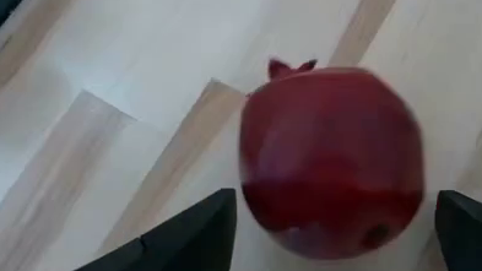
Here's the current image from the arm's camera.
> What is the lateral distance, with direction, from the gripper tips to the red pomegranate?
Best guess: 0.003m left.
> In the gripper's camera frame: up or down to point at the red pomegranate?
Looks like up.
